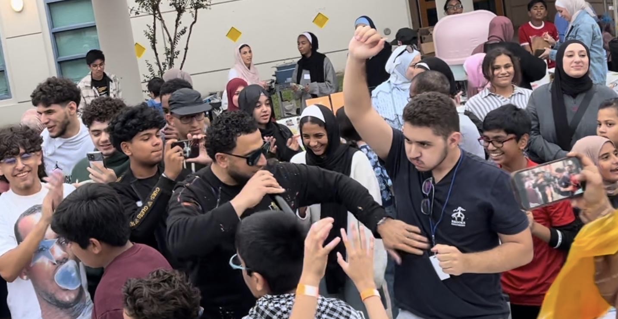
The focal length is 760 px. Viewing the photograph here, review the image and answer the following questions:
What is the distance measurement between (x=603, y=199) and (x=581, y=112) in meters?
2.66

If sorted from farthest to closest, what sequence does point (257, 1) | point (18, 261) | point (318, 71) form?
point (257, 1) → point (318, 71) → point (18, 261)

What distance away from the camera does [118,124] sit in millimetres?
3783

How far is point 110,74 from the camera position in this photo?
9.74m

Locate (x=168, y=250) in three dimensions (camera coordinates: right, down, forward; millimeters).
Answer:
(-623, 402, 3387)

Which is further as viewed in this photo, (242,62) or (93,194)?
(242,62)

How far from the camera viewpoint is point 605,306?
232 centimetres

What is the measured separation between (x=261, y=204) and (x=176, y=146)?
69 cm

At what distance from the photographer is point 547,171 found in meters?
2.63

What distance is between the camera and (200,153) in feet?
13.8

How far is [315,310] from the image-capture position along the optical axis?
2312mm

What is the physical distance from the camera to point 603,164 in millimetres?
3701

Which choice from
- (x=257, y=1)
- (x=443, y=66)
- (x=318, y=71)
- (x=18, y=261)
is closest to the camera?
(x=18, y=261)

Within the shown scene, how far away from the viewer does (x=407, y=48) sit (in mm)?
6559

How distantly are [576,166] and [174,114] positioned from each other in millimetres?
3093

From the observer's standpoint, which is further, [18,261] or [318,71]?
[318,71]

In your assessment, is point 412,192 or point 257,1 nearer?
point 412,192

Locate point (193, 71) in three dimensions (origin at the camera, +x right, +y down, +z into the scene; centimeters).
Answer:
(-235, -180, 1551)

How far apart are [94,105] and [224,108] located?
14.4ft

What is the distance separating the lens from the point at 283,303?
95.6 inches

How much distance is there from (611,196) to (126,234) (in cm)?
222

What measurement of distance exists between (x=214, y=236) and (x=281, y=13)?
12.8 m

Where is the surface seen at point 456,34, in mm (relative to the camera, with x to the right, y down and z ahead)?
(1935, -1636, 9969)
